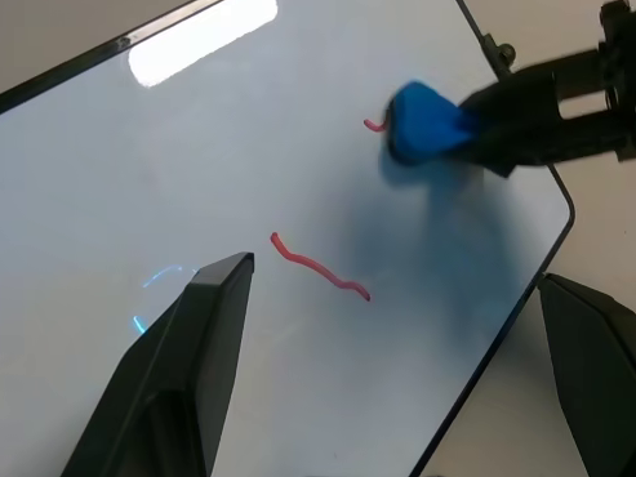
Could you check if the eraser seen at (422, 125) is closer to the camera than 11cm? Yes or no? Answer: no
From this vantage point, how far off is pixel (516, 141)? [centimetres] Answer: around 23.4cm
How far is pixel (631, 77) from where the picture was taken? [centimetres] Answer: around 18.8cm
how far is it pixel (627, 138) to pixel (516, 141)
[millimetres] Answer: around 47mm
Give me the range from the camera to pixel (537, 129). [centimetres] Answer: around 22.7cm
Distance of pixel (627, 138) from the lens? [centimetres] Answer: around 20.4cm
